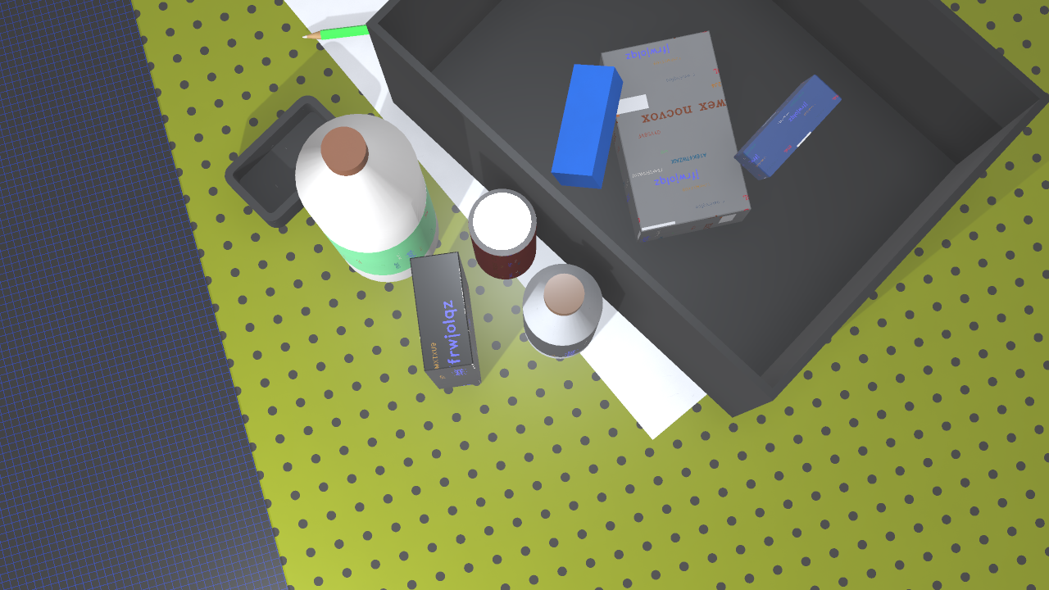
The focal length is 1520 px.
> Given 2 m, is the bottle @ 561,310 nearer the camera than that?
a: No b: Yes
b: Yes
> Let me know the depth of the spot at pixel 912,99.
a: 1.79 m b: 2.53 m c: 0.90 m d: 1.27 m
d: 1.27 m
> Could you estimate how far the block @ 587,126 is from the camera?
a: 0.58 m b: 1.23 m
b: 1.23 m
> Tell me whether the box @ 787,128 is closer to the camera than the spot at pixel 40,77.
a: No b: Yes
b: Yes
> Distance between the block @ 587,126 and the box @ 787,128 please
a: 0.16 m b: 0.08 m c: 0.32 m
a: 0.16 m
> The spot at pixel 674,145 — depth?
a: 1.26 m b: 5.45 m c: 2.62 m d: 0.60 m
a: 1.26 m
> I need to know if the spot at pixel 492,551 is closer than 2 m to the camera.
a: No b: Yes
b: Yes
